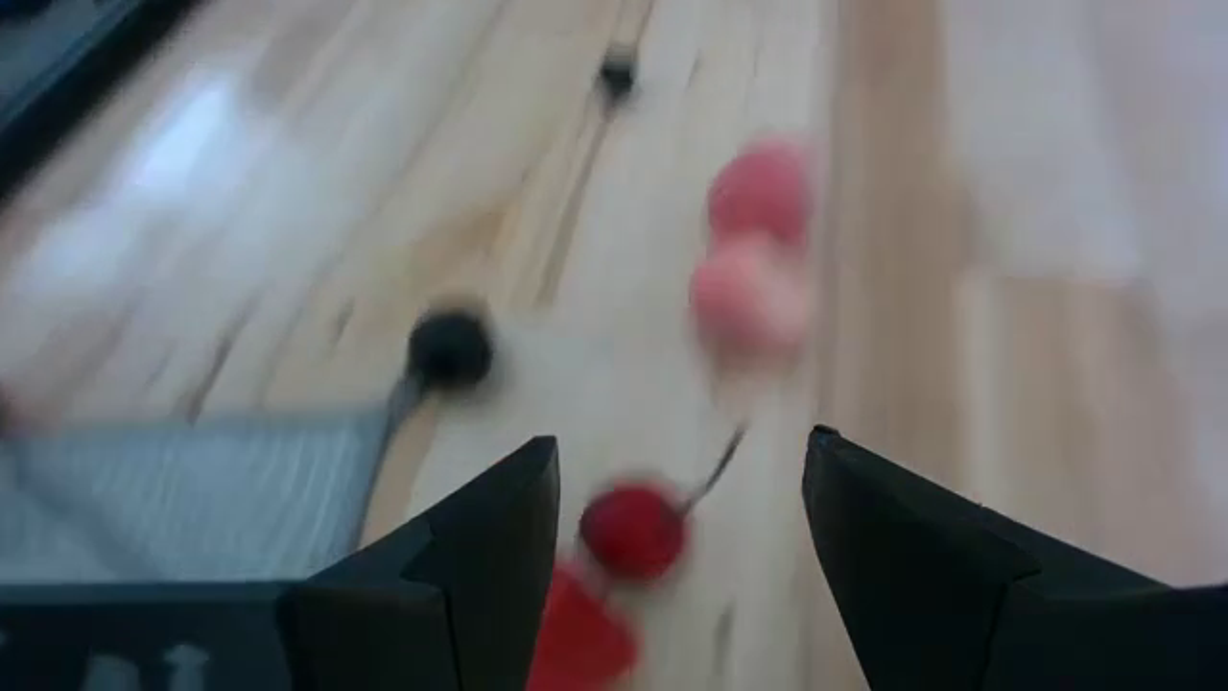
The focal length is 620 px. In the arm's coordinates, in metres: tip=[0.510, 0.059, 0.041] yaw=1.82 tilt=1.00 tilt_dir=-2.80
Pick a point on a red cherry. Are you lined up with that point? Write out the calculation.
Red cherry: pixel (630, 530)
Spot straight below the gripper: (687, 525)
Offset right in the image ≈ -0.012 m
Offset up in the image ≈ -0.002 m
Image right, in the arm's axes = (cos(yaw), sin(yaw)) = (cos(1.82), sin(1.82)) = (-0.247, 0.969)
Image up, in the arm's axes = (-sin(yaw), cos(yaw)) = (-0.969, -0.247)
Move = offset right × image right + offset up × image up = -0.012 × (-0.247, 0.969) + (-0.002) × (-0.969, -0.247) = (0.005, -0.011) m
Goal = tip + move = (0.510, 0.059) + (0.005, -0.011) = (0.515, 0.048) m
Length of the move = √(0.005² + (-0.011)²) = 0.012 m
Lined up (within 0.02 m)? 0.012 < 0.02, so yes
